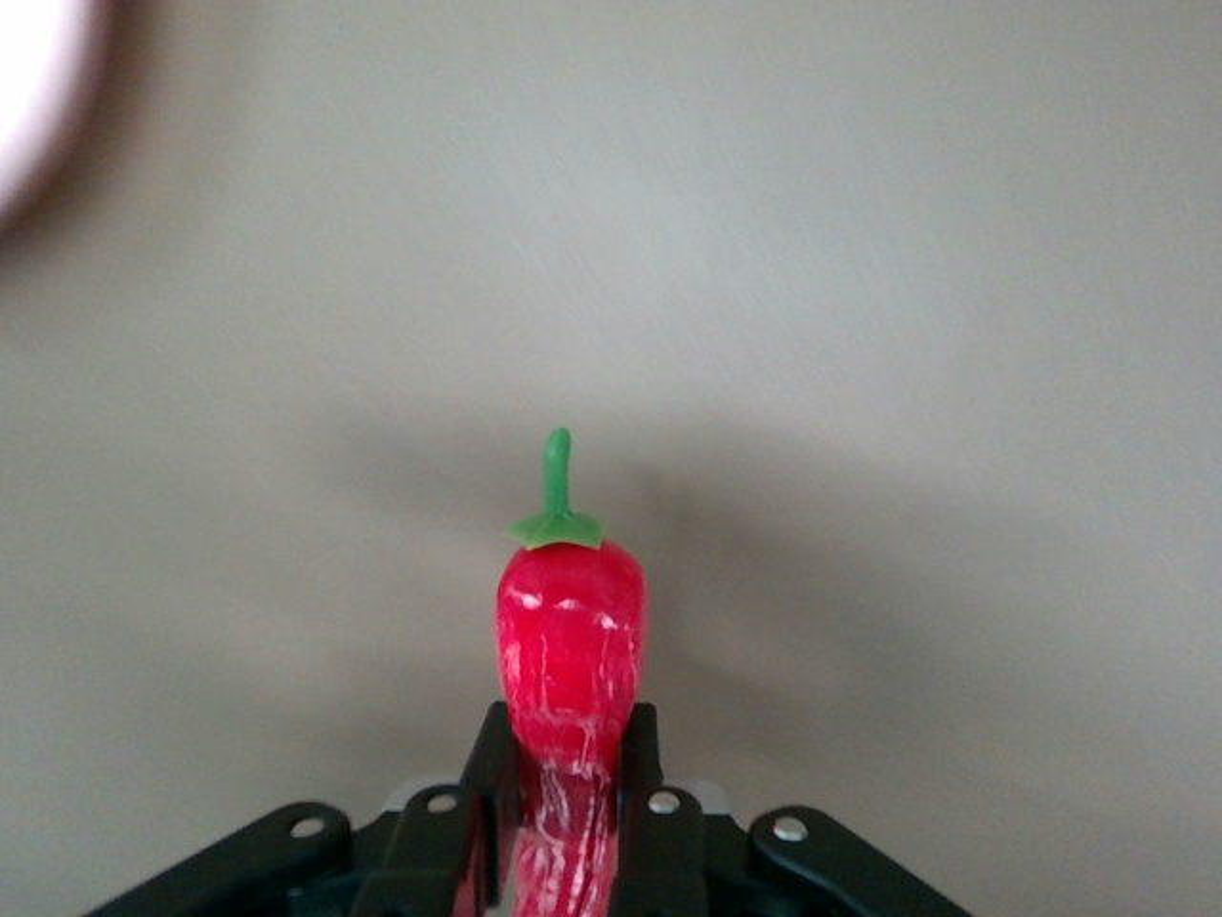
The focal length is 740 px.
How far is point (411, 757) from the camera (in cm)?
23.5
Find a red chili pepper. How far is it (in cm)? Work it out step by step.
Position in the image: (569, 593)
Opposite edges: (501, 672), (638, 672)
Size in pixels = 638 − 501 = 137 px
Physical size ≈ 2.6 cm
Distance from the camera = focal length × physical size ÷ size in pixels = 740 × 2.6 ÷ 137 = 14.0 cm
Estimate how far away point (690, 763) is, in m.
0.226
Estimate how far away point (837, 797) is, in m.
0.222
